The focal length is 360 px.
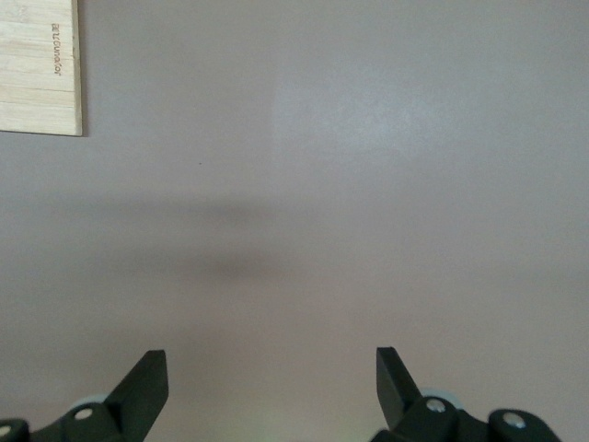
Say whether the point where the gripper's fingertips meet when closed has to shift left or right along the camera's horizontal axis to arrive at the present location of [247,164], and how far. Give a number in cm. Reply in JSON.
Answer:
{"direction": "left", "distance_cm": 6.6}

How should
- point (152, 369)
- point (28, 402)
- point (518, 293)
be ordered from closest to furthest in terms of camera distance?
point (152, 369)
point (518, 293)
point (28, 402)

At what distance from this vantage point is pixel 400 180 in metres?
0.553

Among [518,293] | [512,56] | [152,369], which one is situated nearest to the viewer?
[152,369]

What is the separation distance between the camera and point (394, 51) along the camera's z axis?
20.41 inches

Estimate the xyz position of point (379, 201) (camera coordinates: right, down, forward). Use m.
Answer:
(0.130, -0.033, 0.560)

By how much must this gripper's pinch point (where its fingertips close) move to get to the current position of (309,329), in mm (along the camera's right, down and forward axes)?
(33, 121, 438)

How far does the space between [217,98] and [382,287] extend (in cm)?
39.6

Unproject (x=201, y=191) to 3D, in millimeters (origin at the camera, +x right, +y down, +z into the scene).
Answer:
(-151, -48, 562)

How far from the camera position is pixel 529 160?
0.544 metres

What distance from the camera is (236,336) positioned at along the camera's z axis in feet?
1.992

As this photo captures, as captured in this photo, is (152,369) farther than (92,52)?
No

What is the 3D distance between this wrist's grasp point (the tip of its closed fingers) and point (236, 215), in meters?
0.419

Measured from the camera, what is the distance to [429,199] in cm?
55.8

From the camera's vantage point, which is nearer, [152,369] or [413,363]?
[152,369]

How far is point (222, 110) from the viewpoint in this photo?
538 millimetres

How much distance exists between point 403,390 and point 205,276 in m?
0.509

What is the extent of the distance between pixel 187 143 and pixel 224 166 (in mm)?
66

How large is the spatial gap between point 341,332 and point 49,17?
2.131ft

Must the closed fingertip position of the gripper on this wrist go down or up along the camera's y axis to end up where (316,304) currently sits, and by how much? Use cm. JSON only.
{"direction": "down", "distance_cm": 7.7}

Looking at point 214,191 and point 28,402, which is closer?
point 214,191

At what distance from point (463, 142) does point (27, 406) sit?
0.875 metres

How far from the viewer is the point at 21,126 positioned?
1.753 feet

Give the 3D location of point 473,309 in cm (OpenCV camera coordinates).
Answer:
(29.5, 14.6, 59.1)

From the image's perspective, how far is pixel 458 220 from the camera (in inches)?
22.19

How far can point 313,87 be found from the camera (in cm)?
53.0

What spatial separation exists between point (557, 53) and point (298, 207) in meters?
0.440
